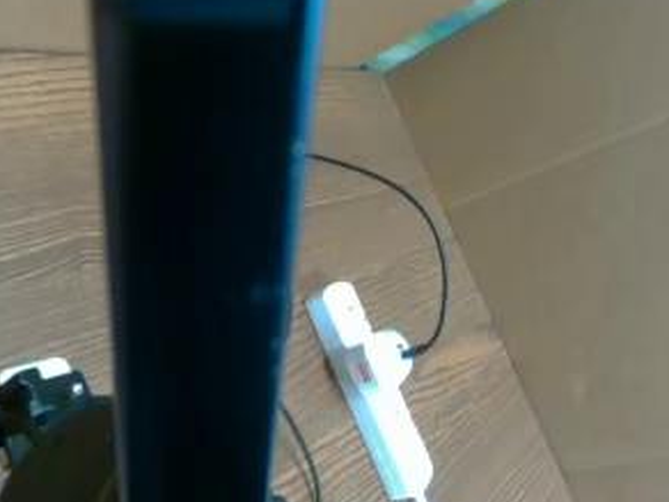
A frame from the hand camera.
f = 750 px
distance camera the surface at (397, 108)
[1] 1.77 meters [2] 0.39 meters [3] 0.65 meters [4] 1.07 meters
4
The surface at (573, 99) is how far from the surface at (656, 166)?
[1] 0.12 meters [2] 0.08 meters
1
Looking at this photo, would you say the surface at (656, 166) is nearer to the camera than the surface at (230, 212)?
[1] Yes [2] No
2
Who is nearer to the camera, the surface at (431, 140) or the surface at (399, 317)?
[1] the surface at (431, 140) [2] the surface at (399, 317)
2
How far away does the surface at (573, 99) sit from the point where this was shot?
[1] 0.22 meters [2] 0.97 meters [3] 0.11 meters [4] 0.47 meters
2
